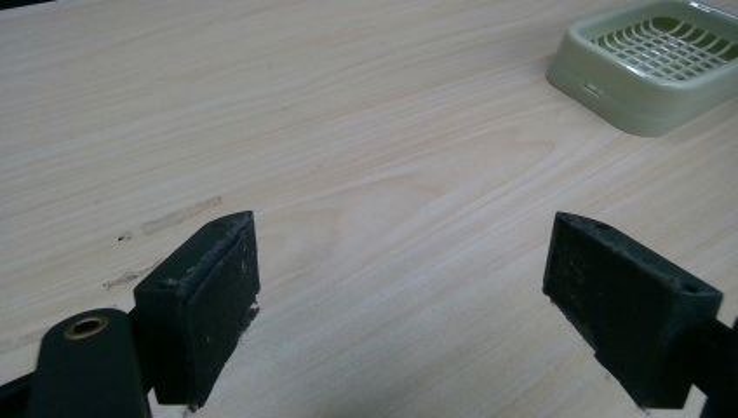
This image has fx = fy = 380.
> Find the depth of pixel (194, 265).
69 millimetres.
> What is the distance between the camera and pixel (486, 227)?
184 millimetres.
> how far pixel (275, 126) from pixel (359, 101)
56 millimetres.
